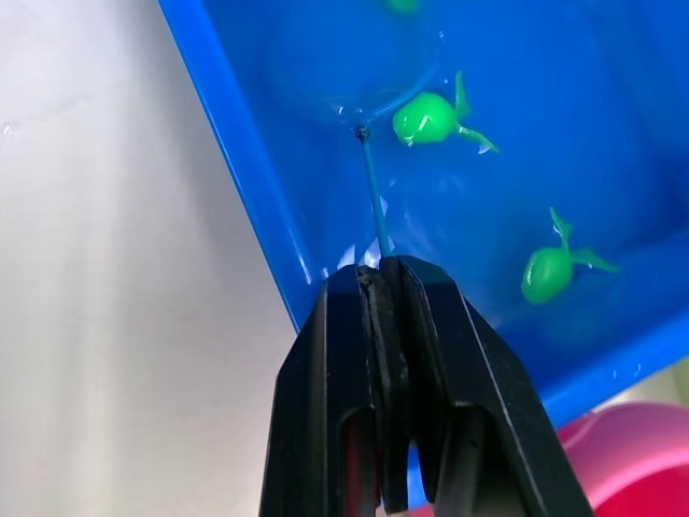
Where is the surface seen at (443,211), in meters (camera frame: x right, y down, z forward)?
(0.038, -0.017, 0.164)

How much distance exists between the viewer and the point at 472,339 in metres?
0.064

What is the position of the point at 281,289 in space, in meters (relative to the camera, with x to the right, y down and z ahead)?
(-0.017, 0.009, 0.115)

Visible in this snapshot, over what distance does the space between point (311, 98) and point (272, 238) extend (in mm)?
64

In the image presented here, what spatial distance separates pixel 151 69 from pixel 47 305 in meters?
0.100

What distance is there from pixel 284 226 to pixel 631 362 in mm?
100

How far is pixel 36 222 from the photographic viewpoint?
0.522ft

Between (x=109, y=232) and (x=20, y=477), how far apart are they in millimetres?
94

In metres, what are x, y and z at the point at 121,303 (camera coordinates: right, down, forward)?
(-0.084, 0.018, 0.159)

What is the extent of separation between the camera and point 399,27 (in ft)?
0.529

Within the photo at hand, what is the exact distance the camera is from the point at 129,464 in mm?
156

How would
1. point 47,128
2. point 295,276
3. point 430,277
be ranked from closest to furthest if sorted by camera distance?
point 430,277, point 295,276, point 47,128

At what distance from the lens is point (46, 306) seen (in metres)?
0.157

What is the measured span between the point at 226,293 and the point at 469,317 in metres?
0.116

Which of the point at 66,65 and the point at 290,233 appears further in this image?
the point at 66,65

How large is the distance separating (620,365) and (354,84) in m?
0.124

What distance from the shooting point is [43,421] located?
15.4 centimetres

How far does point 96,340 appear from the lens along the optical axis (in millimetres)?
157

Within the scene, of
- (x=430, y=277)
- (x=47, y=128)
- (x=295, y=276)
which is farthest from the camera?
(x=47, y=128)

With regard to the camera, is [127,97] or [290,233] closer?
[290,233]

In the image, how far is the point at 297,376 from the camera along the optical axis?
63mm

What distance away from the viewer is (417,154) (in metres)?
0.161
